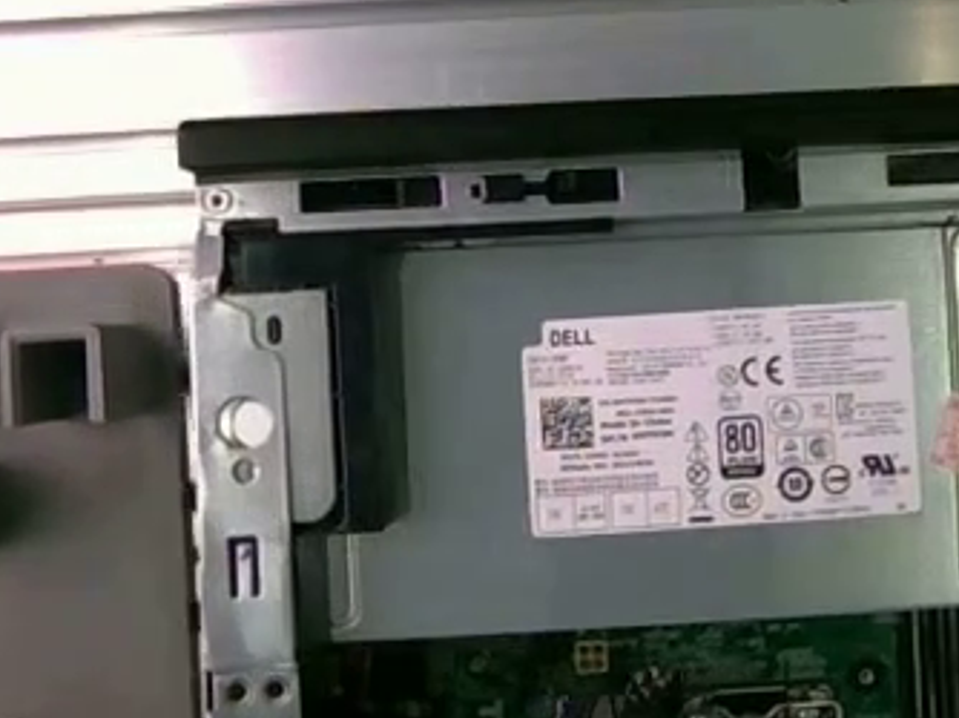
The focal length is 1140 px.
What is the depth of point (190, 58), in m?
0.382
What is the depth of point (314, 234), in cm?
21.5
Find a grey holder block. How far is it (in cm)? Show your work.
Position in the image: (90, 369)
Endpoints: (2, 378), (149, 372)
Apparent size = sqrt((149 - 2)**2 + (378 - 372)**2) = 147 px
Actual size ~ 4.4 cm
Distance from the camera = focal length * actual size / apparent size = 1140 * 4.4 / 147 = 34.1 cm
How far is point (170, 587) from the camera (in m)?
0.372
